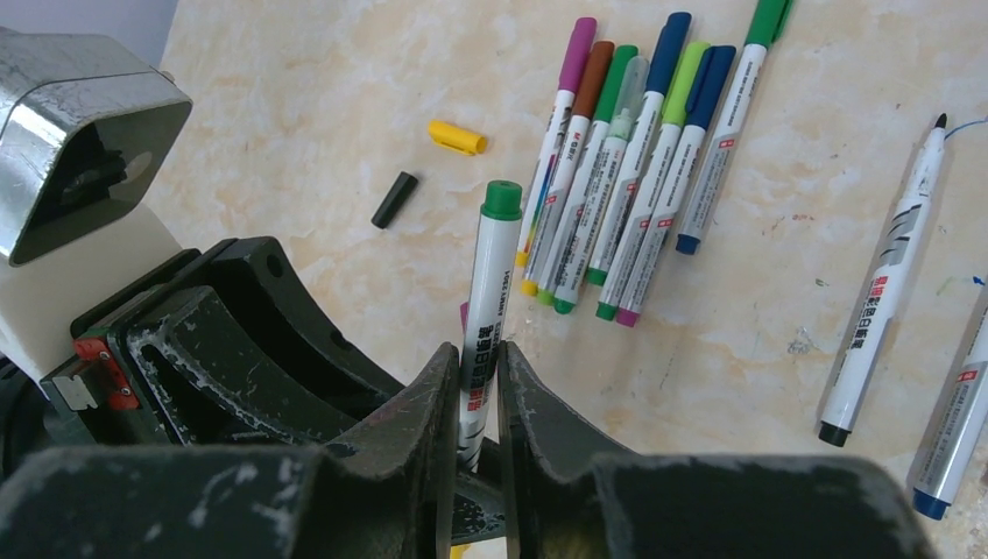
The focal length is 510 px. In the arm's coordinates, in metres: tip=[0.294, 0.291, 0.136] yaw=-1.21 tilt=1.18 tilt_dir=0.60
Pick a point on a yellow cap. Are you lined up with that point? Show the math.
Yellow cap: pixel (457, 138)
Spot straight below the gripper: (609, 375)
Offset right in the picture ~ -0.081 m
Offset up in the picture ~ 0.145 m
Picture right, in the arm's axes = (cos(yaw), sin(yaw)) = (cos(-1.21), sin(-1.21)) = (0.353, -0.936)
Picture up, in the arm's axes = (-sin(yaw), cos(yaw)) = (0.936, 0.353)
Move = offset right * picture right + offset up * picture up = -0.081 * (0.353, -0.936) + 0.145 * (0.936, 0.353) = (0.107, 0.127) m
Goal = tip + move = (0.294, 0.291) + (0.107, 0.127) = (0.401, 0.418) m
Length of the move = sqrt(0.107**2 + 0.127**2) = 0.166 m
Lined up (within 0.02 m)? 0.166 >= 0.02, so no
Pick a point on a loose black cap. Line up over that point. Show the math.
Loose black cap: pixel (395, 199)
Spot straight below the gripper: (609, 375)
Offset right in the picture ~ -0.131 m
Offset up in the picture ~ 0.117 m
Picture right, in the arm's axes = (cos(yaw), sin(yaw)) = (cos(-1.21), sin(-1.21)) = (0.353, -0.936)
Picture up, in the arm's axes = (-sin(yaw), cos(yaw)) = (0.936, 0.353)
Move = offset right * picture right + offset up * picture up = -0.131 * (0.353, -0.936) + 0.117 * (0.936, 0.353) = (0.063, 0.164) m
Goal = tip + move = (0.294, 0.291) + (0.063, 0.164) = (0.357, 0.455) m
Length of the move = sqrt(0.063**2 + 0.164**2) = 0.176 m
Lined up before the move (within 0.02 m)? 0.176 >= 0.02, so no
